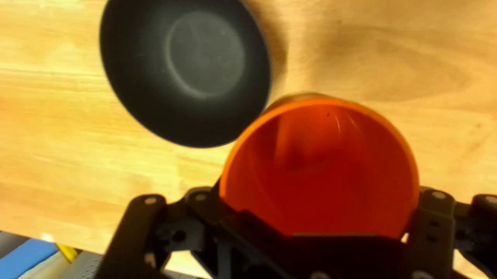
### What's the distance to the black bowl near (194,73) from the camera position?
about 34.1 cm

